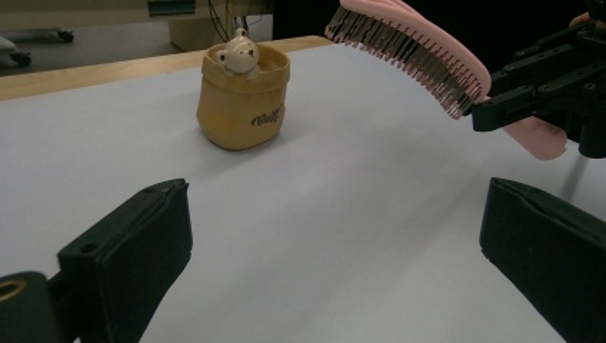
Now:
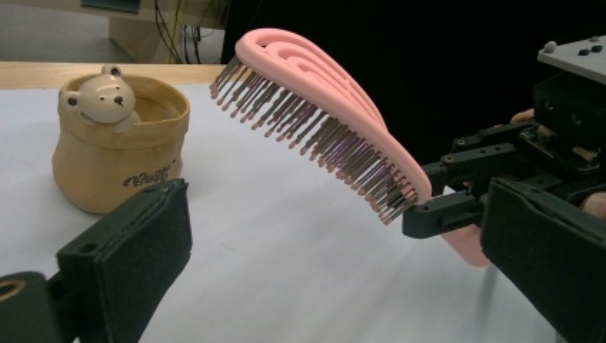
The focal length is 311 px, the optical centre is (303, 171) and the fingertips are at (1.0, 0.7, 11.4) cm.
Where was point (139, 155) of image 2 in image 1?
[261, 98]
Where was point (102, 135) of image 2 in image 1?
[238, 83]
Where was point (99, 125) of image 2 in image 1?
[236, 75]
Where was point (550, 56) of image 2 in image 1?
out of view
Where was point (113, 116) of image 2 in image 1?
[247, 66]
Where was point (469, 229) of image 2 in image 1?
[531, 121]
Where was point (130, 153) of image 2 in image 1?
[256, 97]
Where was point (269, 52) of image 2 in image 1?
out of view
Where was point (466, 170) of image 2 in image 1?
[527, 75]
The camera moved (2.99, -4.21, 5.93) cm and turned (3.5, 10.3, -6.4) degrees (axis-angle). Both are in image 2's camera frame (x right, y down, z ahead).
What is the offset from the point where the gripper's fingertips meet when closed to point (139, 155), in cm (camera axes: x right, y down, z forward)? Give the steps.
In image 1: (261, 98)
Lens distortion: small
With the camera's turn undone = (261, 98) rotated by (-3.5, -10.3, 6.4) degrees = (211, 108)
Disparity in x = 211 - 139 = 72 px
Pixels from centre = 211 - 303 = -92 px
Depth = (focal length * move right - pixels from centre * move ahead) / disparity = (311 * 2.99 - (-92) * 5.93) / 72 = (929.89 - (-545.56)) / 72 = 1475.45 / 72 = 20.5 cm
Right of the camera = (x - centre x) * depth / focal length = (139 - 303) * 20.5 / 311 = -10.8 cm
Down from the camera = (y - centre y) * depth / focal length = (155 - 171) * 20.5 / 311 = -1.1 cm
Offset = (right, down, depth) - fingertips = (-10.8, -1.1, 20.5) - (1.0, 0.7, 11.4) = (-11.8, -1.8, 9.1) cm
If I closed now, would that point be between the fingertips? no
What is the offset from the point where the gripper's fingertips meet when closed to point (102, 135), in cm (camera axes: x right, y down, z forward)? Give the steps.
In image 1: (238, 83)
Lens distortion: small
With the camera's turn undone = (238, 83) rotated by (-3.5, -10.3, 6.4) degrees = (188, 89)
Disparity in x = 188 - 102 = 86 px
Pixels from centre = 188 - 303 = -115 px
Depth = (focal length * move right - pixels from centre * move ahead) / disparity = (311 * 2.99 - (-115) * 5.93) / 86 = (929.89 - (-681.95)) / 86 = 1611.84 / 86 = 18.7 cm
Right of the camera = (x - centre x) * depth / focal length = (102 - 303) * 18.7 / 311 = -12.1 cm
Down from the camera = (y - centre y) * depth / focal length = (135 - 171) * 18.7 / 311 = -2.2 cm
Offset = (right, down, depth) - fingertips = (-12.1, -2.2, 18.7) - (1.0, 0.7, 11.4) = (-13.1, -2.9, 7.3) cm
If I closed now, would that point be between the fingertips? no
